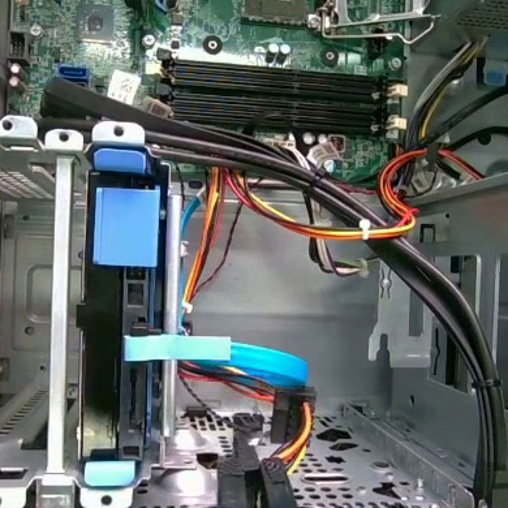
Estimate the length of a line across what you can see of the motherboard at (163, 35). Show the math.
True span ≈ 23.4 cm
Edges: (12, 5), (393, 83)
Span in the image = √((393 - 12)² + (83 - 5)²) = 389 px
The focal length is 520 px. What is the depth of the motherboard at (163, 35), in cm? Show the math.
Depth = focal length · true span / span in the image = 520 · 23.4 / 389 = 31.3 cm
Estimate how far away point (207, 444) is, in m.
0.276
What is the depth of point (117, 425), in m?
0.179
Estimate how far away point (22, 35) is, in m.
0.296
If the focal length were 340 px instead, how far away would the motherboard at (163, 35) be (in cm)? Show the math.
Depth = focal length · true span / span in the image = 340 · 23.4 / 389 = 20.5 cm
